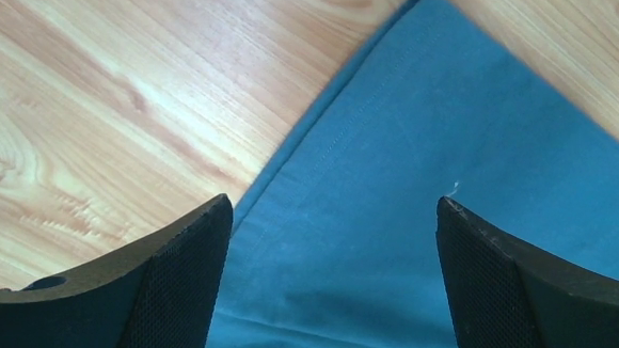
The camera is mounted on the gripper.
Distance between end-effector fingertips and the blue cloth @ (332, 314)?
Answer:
Roughly 6 inches.
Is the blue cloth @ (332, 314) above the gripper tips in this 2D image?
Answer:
No.
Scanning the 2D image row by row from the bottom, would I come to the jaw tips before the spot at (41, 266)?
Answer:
No.
